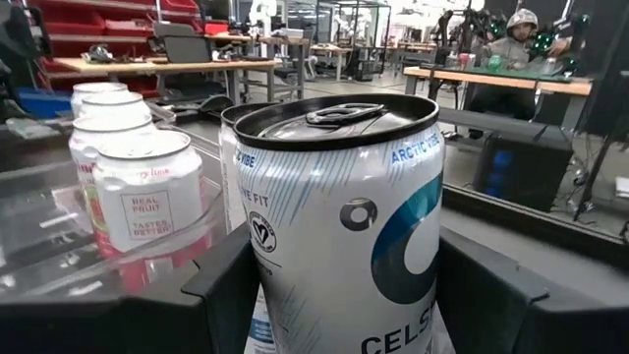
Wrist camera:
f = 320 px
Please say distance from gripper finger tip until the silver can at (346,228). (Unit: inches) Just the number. 1.6
